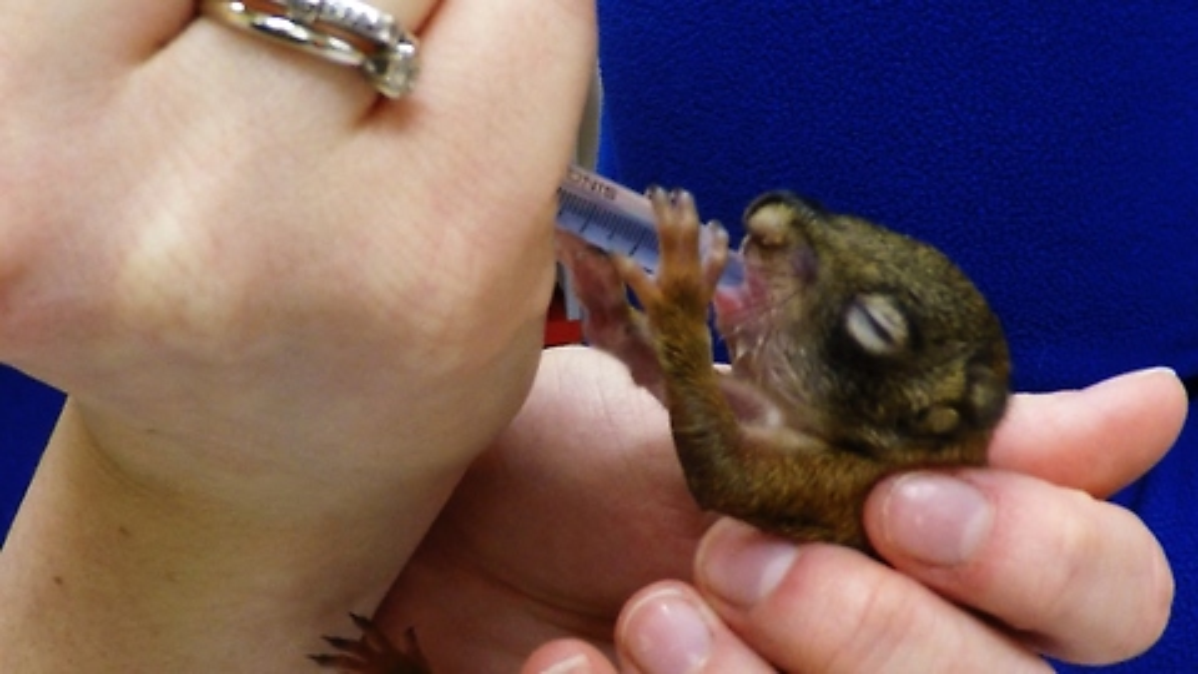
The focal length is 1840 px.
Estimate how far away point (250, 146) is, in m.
0.160
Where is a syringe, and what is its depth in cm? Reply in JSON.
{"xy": [622, 220], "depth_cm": 19.8}
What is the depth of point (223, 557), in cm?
21.1
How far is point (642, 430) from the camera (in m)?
0.235
